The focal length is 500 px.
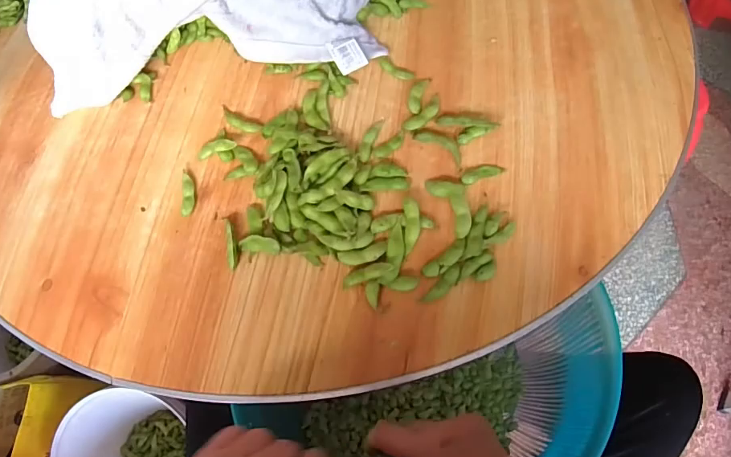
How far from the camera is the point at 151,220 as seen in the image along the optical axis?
0.418 meters

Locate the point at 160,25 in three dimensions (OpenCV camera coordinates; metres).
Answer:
(-0.205, -0.215, 0.453)

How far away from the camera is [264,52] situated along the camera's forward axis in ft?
1.519

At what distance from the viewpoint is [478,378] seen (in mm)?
594

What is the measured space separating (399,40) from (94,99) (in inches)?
12.98

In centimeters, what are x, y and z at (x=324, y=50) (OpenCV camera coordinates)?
(-3.6, -17.5, 46.5)

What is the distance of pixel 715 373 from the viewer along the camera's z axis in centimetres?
102.4

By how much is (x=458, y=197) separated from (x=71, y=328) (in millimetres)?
358

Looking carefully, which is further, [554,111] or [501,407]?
[501,407]

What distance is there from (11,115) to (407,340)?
1.734ft

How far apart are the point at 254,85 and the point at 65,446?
687mm

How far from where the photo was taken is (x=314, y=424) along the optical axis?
0.580 m

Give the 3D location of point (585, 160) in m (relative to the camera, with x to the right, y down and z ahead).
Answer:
(0.207, -0.061, 0.426)

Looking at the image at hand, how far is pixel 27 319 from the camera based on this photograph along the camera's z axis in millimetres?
382

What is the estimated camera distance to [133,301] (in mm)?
388

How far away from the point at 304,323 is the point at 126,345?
0.153 meters

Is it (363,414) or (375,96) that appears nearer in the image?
(375,96)

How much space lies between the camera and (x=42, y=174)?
445mm

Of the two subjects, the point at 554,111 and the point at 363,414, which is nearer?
the point at 554,111

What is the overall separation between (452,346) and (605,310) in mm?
203

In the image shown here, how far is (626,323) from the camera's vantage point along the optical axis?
1081mm
